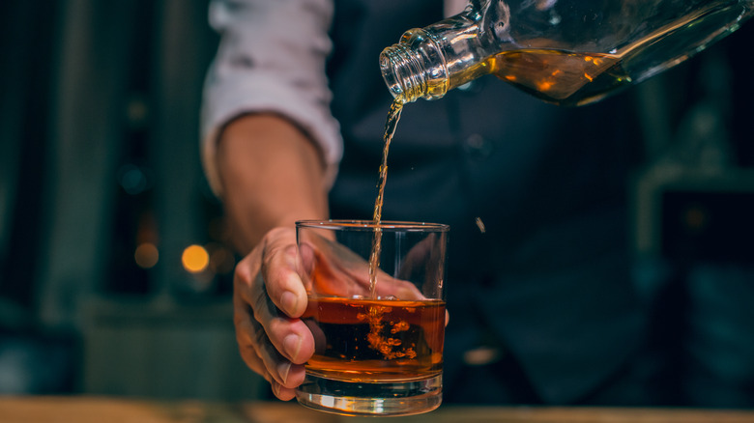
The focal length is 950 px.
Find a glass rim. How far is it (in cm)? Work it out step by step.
Position in the image: (373, 225)
Endpoints: (296, 223), (449, 227)
Size in pixels = sqrt((449 - 296)^2 + (227 - 223)^2) = 153 px
Actual size: about 8.1 cm
Distance = focal length * actual size / size in pixels = 950 * 8.1 / 153 = 50.3 cm
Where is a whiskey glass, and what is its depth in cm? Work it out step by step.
Position in the image: (373, 315)
Endpoints: (369, 220), (377, 413)
Size in pixels = sqrt((377 - 369)^2 + (413 - 220)^2) = 193 px
Actual size: about 10.3 cm
Distance = focal length * actual size / size in pixels = 950 * 10.3 / 193 = 50.7 cm
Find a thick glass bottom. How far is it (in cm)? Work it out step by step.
Position in the image: (371, 397)
Endpoints: (296, 395), (441, 397)
Size in pixels = sqrt((441 - 296)^2 + (397 - 395)^2) = 145 px
Actual size: about 7.7 cm
Distance = focal length * actual size / size in pixels = 950 * 7.7 / 145 = 50.4 cm
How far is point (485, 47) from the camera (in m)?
0.538
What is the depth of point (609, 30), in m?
0.535
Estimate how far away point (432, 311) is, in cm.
51.5
